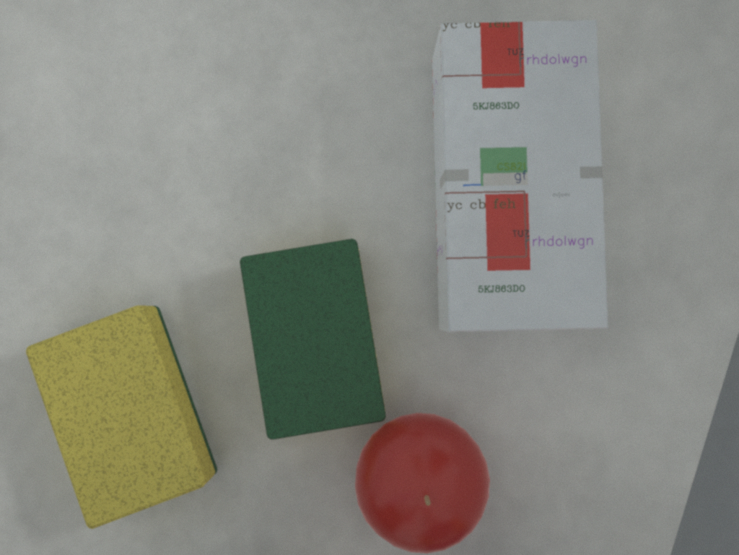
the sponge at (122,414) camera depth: 0.405 m
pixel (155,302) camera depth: 0.443 m
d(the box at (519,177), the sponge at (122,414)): 0.260 m
